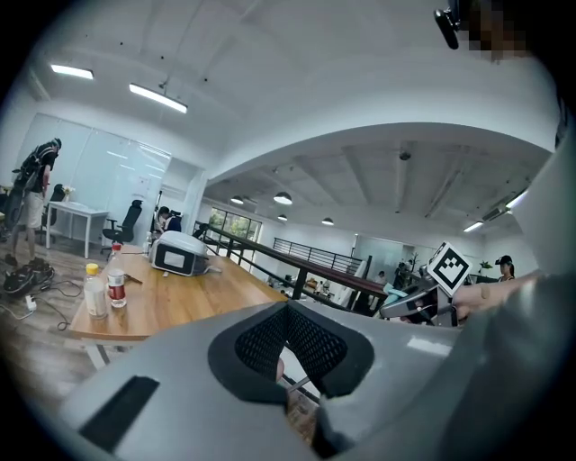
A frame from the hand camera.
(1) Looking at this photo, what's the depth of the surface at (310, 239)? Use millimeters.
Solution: Maybe 7478 millimeters.
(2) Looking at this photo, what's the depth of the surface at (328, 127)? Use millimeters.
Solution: Maybe 1098 millimeters.
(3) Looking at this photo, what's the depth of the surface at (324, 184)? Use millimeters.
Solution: Maybe 5005 millimeters.
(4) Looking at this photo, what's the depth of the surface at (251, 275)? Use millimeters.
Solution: Maybe 1102 millimeters.
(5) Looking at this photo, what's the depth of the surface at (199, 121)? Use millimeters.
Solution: Maybe 2564 millimeters.
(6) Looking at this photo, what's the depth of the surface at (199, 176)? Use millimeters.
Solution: Maybe 3298 millimeters.
